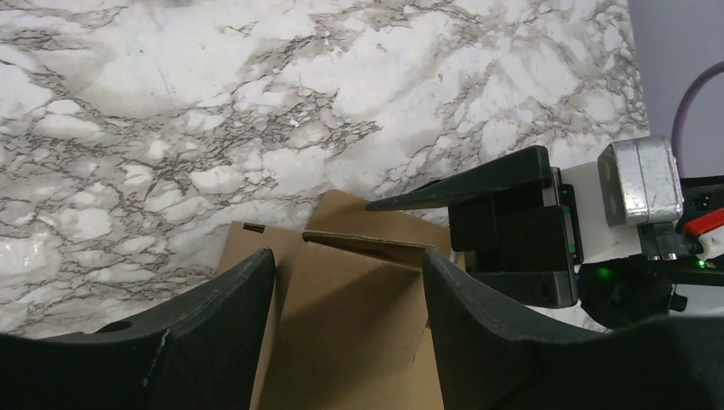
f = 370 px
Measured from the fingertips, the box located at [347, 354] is 40 mm away.
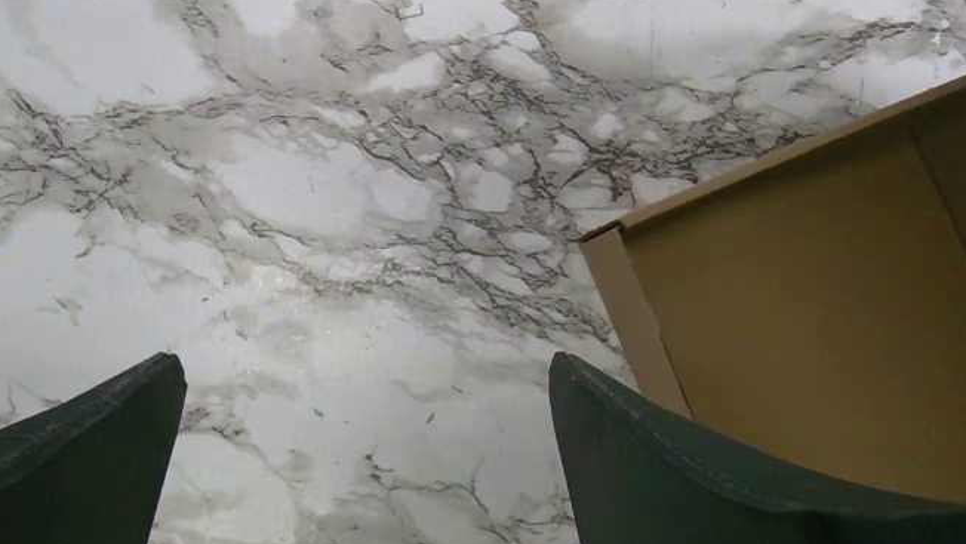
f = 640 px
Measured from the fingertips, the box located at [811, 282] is 273 mm away.
